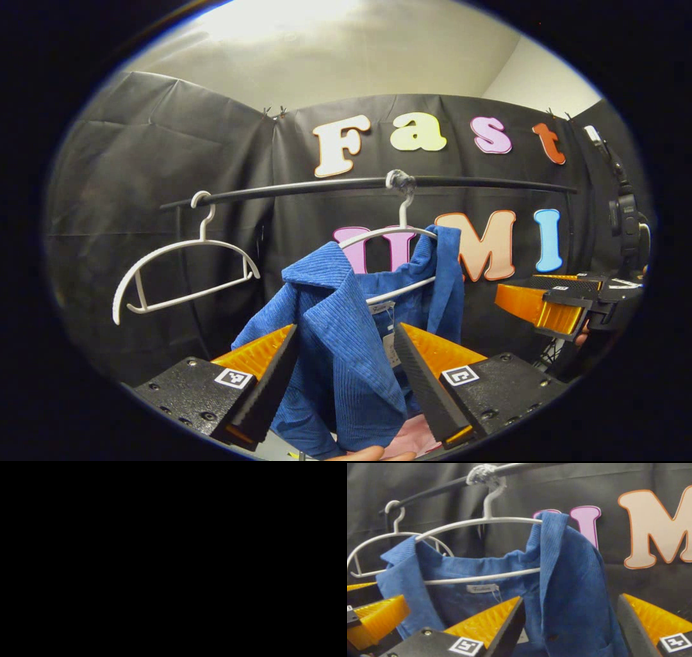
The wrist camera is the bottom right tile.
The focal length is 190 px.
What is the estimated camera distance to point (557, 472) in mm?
654

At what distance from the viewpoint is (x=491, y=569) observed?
309mm

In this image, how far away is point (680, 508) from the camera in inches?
15.16

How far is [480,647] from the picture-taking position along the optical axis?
8.2 centimetres

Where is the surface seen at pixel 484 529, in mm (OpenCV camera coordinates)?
(-208, -188, 1023)

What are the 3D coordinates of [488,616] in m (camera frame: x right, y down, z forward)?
(-0.025, 0.047, 0.126)

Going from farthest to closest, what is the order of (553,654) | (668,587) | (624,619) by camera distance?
(668,587), (553,654), (624,619)

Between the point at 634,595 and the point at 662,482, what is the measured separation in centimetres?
48.4

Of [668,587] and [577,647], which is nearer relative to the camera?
[577,647]

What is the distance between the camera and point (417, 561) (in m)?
0.230

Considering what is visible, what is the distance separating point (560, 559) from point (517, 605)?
16.1 cm

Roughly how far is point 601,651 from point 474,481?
452 mm

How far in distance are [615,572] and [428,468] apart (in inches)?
39.79

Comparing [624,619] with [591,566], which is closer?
[624,619]

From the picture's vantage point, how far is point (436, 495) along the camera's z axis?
30.2 cm

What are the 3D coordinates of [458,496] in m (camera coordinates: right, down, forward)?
(-0.334, -0.345, 0.856)

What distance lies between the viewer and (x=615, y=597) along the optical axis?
628 millimetres

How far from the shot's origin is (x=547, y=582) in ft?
0.851

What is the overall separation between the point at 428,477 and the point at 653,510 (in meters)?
0.992

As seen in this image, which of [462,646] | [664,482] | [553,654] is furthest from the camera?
[664,482]

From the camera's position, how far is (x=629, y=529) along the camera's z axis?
1.722ft

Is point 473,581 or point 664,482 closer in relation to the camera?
point 473,581

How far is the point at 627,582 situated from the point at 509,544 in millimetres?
584
